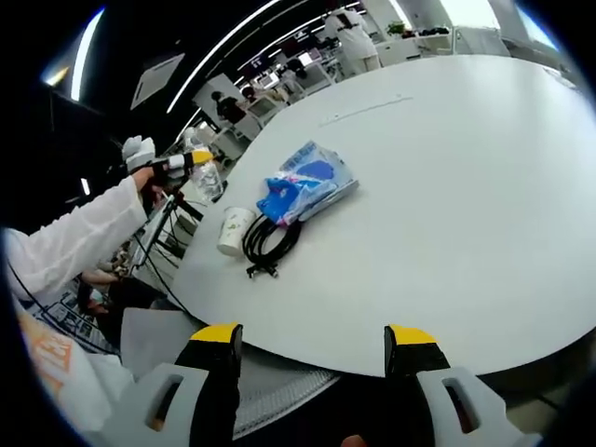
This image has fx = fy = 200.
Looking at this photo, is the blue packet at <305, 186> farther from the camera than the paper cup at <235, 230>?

no

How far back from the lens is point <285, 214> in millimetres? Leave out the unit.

279

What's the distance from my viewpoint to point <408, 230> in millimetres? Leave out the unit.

205

